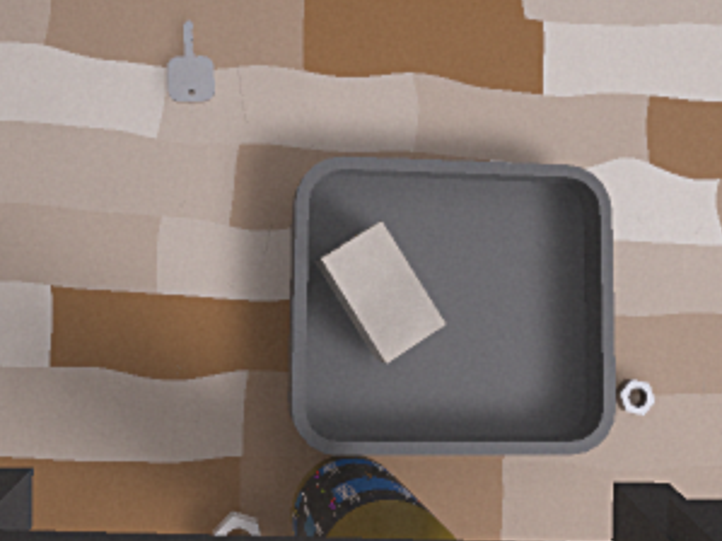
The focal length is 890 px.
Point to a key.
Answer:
(191, 73)

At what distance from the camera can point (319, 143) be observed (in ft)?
1.774

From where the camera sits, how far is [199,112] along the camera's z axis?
0.530 meters

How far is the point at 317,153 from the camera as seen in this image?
54.0 centimetres

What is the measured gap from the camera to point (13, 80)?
20.18 inches

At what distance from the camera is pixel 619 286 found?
568 mm

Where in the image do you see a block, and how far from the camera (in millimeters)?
[380, 293], 506 millimeters

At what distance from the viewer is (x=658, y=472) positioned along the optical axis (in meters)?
0.567

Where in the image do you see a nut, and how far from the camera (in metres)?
(643, 397), 0.562 metres

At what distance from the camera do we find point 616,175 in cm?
57.0

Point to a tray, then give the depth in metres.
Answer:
[493, 295], 0.552 metres
